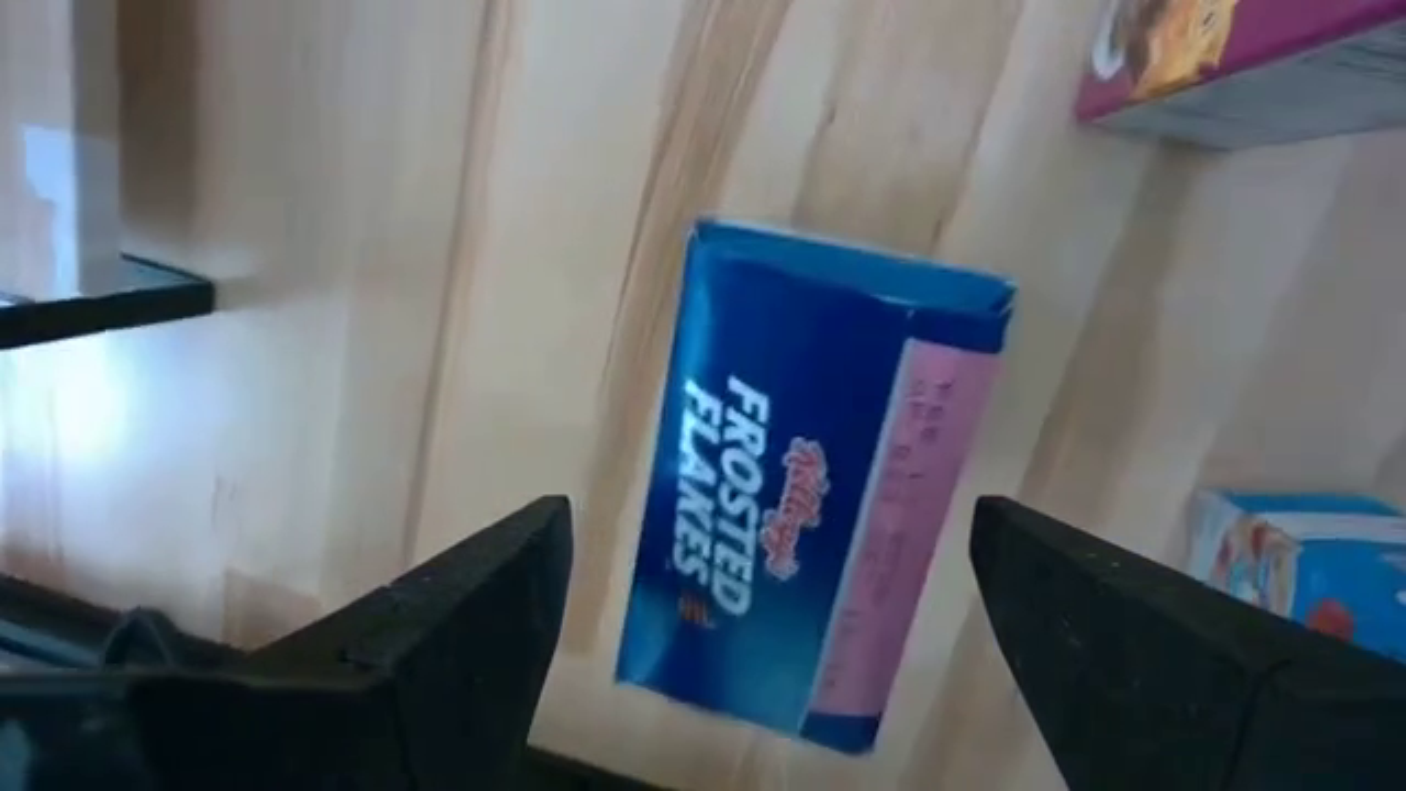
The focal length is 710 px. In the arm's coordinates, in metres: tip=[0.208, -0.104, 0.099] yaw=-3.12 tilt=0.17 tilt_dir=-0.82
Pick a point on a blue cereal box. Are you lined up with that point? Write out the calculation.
Blue cereal box: pixel (838, 339)
Spot straight below the gripper: (775, 526)
Error right in the picture ≈ 0.008 m
Error up in the picture ≈ 0.031 m
Picture right, in the arm's axes = (cos(yaw), sin(yaw)) = (cos(-3.12), sin(-3.12)) = (-1.000, -0.022)
Picture up, in the arm's axes = (-sin(yaw), cos(yaw)) = (0.022, -1.000)
Move = error right * picture right + error up * picture up = 0.008 * (-1.000, -0.022) + 0.031 * (0.022, -1.000) = (-0.007, -0.031) m
New position = tip + move = (0.208, -0.104) + (-0.007, -0.031) = (0.201, -0.135) m
Length of the move = sqrt((-0.007)^2 + (-0.031)^2) = 0.032 m
Lined up (within 0.02 m)? 0.032 >= 0.02, so no
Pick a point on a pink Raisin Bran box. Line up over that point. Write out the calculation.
Pink Raisin Bran box: pixel (1218, 73)
Spot straight below the gripper: (775, 526)
Error right in the picture ≈ 0.073 m
Error up in the picture ≈ 0.070 m
Picture right, in the arm's axes = (cos(yaw), sin(yaw)) = (cos(-3.12), sin(-3.12)) = (-1.000, -0.022)
Picture up, in the arm's axes = (-sin(yaw), cos(yaw)) = (0.022, -1.000)
Move = error right * picture right + error up * picture up = 0.073 * (-1.000, -0.022) + 0.070 * (0.022, -1.000) = (-0.071, -0.072) m
New position = tip + move = (0.208, -0.104) + (-0.071, -0.072) = (0.137, -0.176) m
Length of the move = sqrt((-0.071)^2 + (-0.072)^2) = 0.101 m
Lined up already (within 0.02 m)? 0.101 >= 0.02, so no
